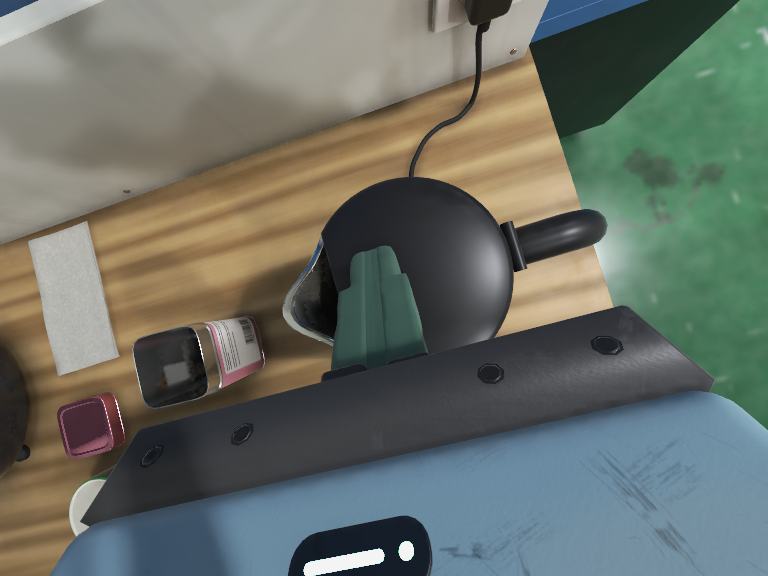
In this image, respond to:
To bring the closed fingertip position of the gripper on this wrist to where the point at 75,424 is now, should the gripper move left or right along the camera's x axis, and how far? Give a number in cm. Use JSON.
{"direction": "left", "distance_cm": 41.7}

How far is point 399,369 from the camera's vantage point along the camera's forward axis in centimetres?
6.5

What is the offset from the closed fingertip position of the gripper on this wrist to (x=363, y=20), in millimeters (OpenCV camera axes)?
(-14, -222, 121)

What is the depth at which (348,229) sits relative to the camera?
0.181 meters

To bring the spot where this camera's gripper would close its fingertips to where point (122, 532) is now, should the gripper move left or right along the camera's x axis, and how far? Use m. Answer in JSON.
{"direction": "left", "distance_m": 0.041}

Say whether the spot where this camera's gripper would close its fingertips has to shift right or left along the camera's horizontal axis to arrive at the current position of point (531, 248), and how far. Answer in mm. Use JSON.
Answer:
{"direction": "right", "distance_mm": 90}

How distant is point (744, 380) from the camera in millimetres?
1047

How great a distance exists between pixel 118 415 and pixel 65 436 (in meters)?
0.072

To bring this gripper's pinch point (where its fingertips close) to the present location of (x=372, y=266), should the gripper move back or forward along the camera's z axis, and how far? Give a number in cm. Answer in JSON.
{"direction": "back", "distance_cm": 2.0}

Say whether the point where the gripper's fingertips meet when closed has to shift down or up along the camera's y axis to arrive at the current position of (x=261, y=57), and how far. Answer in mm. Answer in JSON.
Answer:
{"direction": "up", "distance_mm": 195}

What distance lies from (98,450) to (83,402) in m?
0.068

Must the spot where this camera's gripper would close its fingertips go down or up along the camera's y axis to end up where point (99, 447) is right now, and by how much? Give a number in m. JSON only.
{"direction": "down", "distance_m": 0.226}

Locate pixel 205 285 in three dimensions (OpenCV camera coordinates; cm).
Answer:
(-24.3, -0.3, 42.9)

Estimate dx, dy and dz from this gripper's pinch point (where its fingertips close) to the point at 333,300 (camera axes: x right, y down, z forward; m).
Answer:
(-0.039, 0.021, 0.112)

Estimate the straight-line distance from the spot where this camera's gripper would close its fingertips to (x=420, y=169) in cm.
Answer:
28.7

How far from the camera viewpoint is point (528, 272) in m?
0.382

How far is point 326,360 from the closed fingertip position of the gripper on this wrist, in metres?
0.286

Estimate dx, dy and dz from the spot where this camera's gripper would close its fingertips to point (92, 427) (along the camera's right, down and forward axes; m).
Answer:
(-0.391, 0.199, 0.274)

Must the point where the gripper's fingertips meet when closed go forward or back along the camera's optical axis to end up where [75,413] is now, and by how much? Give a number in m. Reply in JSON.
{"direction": "forward", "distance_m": 0.277}

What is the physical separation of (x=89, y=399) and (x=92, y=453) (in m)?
0.073
